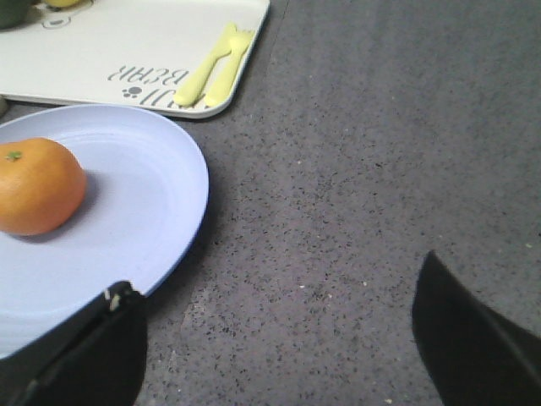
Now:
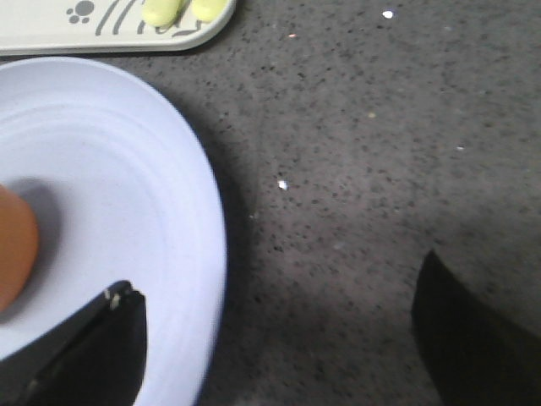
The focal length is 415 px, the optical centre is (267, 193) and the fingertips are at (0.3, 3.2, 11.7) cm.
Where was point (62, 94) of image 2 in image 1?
[115, 126]
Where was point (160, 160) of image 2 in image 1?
[171, 166]
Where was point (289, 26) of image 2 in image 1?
[259, 117]
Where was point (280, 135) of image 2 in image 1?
[245, 166]
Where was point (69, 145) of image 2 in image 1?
[111, 155]
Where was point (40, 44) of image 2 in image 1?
[103, 101]
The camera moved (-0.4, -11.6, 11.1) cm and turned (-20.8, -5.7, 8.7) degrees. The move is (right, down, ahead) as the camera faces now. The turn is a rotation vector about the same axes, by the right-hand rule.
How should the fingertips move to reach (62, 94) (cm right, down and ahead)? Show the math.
Match in image 1: (115, 126)
Lens distortion: small
Without the rotation = (115, 126) rotated by (20.8, 5.7, -8.7) degrees = (124, -16)
Parallax in y = -16 - 94 = -110 px
Pixels from centre = -16 - 193 = -209 px
Depth = (focal length × move down - pixels from centre × move ahead) / parallax = (415 × (-11.6) - (-209) × 11.1) / (-110) = (-4814 - (-2319.9)) / (-110) = -2494.1 / (-110) = 22.7 cm
Right of the camera = (x - centre x) × depth / focal length = (62 - 267) × 22.7 / 415 = -11.2 cm
Down from the camera = (y - centre y) × depth / focal length = (94 - 193) × 22.7 / 415 = -5.4 cm
Offset = (right, down, depth) - fingertips = (-11.2, -5.4, 22.7) - (0.3, 3.2, 11.7) = (-11.5, -8.6, 11.0) cm
Between the fingers? no
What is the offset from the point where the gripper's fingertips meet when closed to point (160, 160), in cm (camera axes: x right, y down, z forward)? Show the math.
Match in image 1: (171, 166)
Lens distortion: small
Without the rotation = (171, 166) rotated by (20.8, 5.7, -8.7) degrees = (192, 20)
Parallax in y = 20 - 160 = -140 px
Pixels from centre = 20 - 193 = -173 px
Depth = (focal length × move down - pixels from centre × move ahead) / parallax = (415 × (-11.6) - (-173) × 11.1) / (-140) = (-4814 - (-1920.3)) / (-140) = -2893.7 / (-140) = 20.7 cm
Right of the camera = (x - centre x) × depth / focal length = (160 - 267) × 20.7 / 415 = -5.3 cm
Down from the camera = (y - centre y) × depth / focal length = (160 - 193) × 20.7 / 415 = -1.6 cm
Offset = (right, down, depth) - fingertips = (-5.3, -1.6, 20.7) - (0.3, 3.2, 11.7) = (-5.6, -4.8, 9.0) cm
Between the fingers? no
